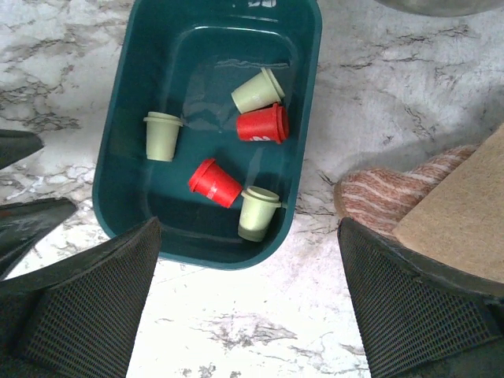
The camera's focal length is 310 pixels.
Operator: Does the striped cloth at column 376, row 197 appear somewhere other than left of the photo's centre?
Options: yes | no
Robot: yes
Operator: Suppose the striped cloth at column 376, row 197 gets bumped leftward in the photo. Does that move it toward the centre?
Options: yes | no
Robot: yes
